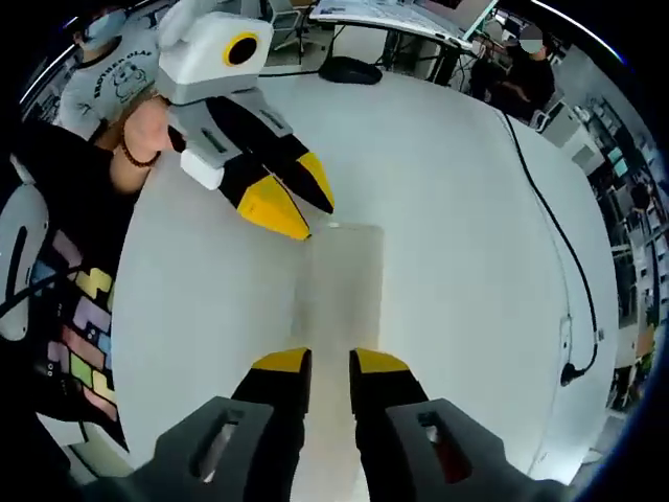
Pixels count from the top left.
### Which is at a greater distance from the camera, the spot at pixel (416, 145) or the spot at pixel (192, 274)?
spot at pixel (416, 145)

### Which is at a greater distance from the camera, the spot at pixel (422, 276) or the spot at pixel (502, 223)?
spot at pixel (502, 223)

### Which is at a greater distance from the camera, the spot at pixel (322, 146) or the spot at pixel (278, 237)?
spot at pixel (322, 146)

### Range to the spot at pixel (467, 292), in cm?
17.5

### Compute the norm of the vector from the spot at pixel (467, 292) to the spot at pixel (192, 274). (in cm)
24.8

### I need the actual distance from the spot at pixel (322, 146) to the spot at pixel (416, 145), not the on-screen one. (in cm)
11.3

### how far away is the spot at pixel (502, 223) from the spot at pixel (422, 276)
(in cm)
14.0

